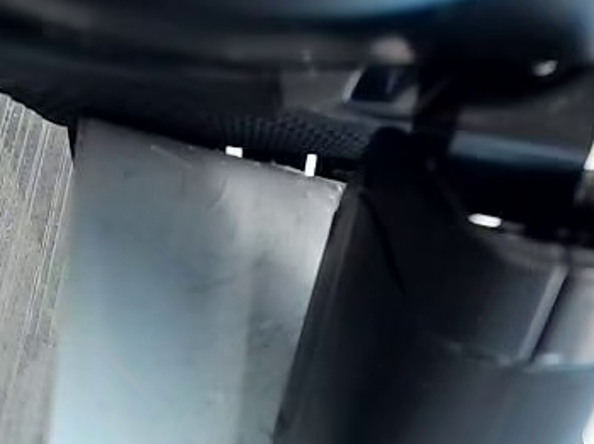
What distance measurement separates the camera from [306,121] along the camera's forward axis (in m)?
0.065

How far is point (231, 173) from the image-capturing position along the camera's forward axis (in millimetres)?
87

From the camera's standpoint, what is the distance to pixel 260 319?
0.086 metres

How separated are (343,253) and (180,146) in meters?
0.037

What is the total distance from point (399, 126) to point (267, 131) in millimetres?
20

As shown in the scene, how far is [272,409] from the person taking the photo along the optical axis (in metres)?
0.085

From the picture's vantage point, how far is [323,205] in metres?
0.092

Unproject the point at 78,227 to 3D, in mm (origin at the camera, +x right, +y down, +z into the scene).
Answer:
(-34, 1, 80)

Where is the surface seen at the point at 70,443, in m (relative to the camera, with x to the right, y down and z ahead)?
(-0.036, 0.035, 0.078)

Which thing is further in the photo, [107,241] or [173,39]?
[107,241]

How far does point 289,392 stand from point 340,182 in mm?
39

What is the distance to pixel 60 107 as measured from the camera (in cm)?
7.4

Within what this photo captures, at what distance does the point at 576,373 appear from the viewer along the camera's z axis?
5.0 cm

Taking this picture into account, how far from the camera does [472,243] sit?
48mm

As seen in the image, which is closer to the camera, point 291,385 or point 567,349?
point 567,349

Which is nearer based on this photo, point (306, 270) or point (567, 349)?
point (567, 349)

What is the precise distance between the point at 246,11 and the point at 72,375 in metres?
0.061

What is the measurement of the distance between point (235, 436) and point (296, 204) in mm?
41

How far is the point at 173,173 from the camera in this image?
84 millimetres

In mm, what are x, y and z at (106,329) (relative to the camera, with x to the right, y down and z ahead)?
(-30, 17, 80)

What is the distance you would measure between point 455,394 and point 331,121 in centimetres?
3.4
